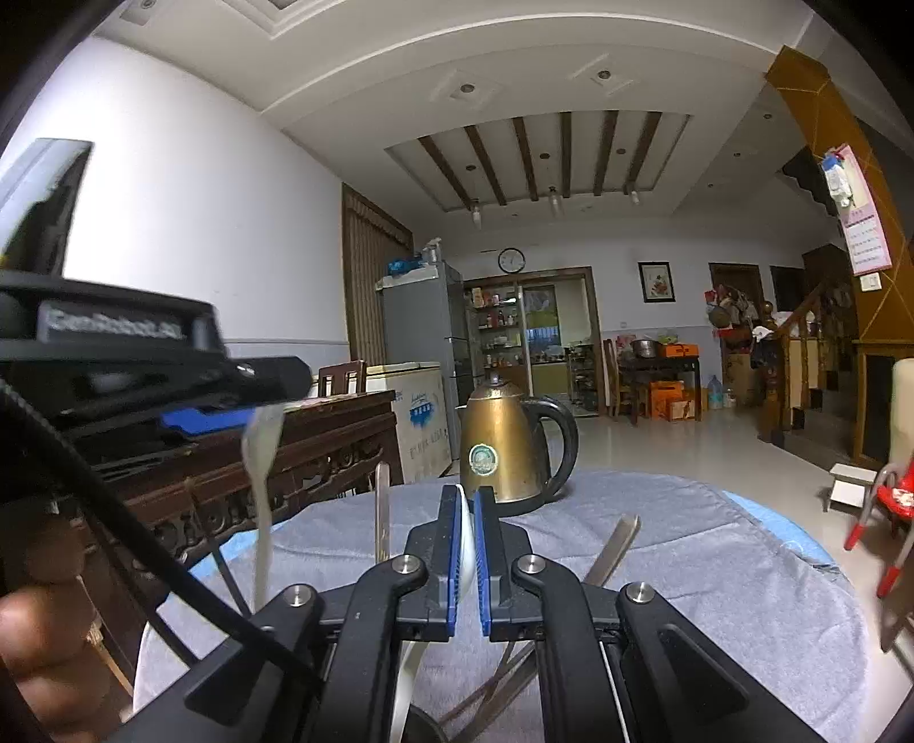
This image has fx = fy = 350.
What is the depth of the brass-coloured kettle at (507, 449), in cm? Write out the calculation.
Actual size ≈ 19.7 cm
Edge pixels: (462, 429), (568, 477)
Size in pixels = √((568 − 462)² + (477 − 429)²) = 116 px
Depth = focal length × actual size ÷ size in pixels = 350 × 19.7 ÷ 116 = 59.4 cm
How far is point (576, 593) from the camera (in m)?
0.067
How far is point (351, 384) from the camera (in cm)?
154.6
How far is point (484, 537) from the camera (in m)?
0.092
